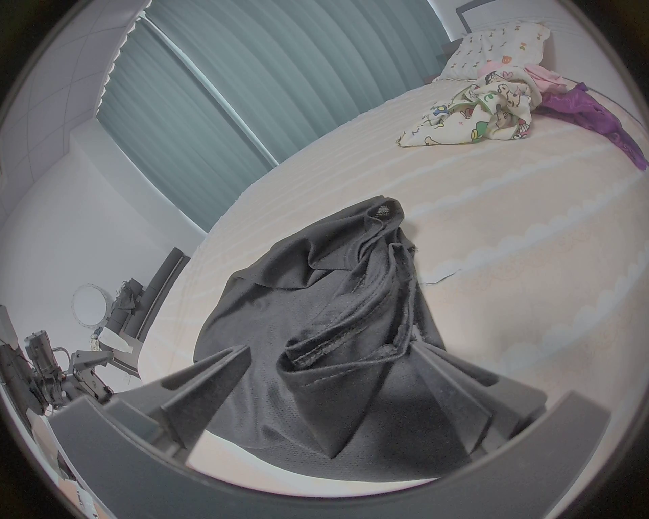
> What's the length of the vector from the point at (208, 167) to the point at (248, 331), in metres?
2.1m
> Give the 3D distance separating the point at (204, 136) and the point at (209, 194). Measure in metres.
0.7m
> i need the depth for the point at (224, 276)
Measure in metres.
0.4m
